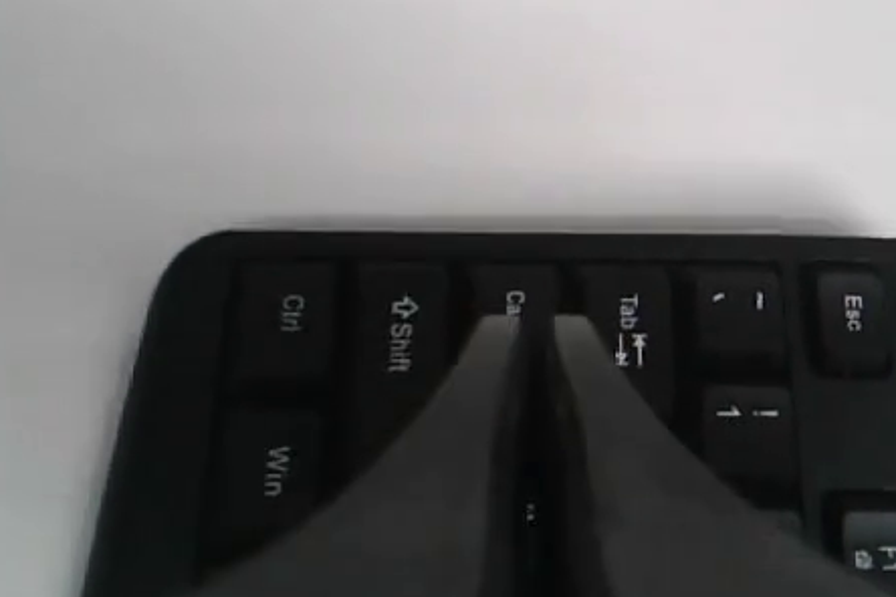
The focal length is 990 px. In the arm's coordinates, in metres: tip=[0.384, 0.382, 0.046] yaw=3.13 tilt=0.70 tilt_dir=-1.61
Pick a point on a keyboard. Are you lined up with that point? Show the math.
Keyboard: pixel (289, 317)
Where the gripper would land if lowered straight down: (513, 465)
Error right in the image ~ -0.039 m
Error up in the image ~ 0.022 m
Image right, in the arm's axes = (cos(yaw), sin(yaw)) = (cos(3.13), sin(3.13)) = (-1.000, 0.012)
Image up, in the arm's axes = (-sin(yaw), cos(yaw)) = (-0.012, -1.000)
Move = error right * image right + error up * image up = -0.039 * (-1.000, 0.012) + 0.022 * (-0.012, -1.000) = (0.039, -0.022) m
Target = tip + move = (0.384, 0.382) + (0.039, -0.022) = (0.423, 0.360) m
Distance to move = sqrt(0.039**2 + (-0.022)**2) = 0.045 m
Lined up (within 0.02 m)? 0.045 >= 0.02, so no
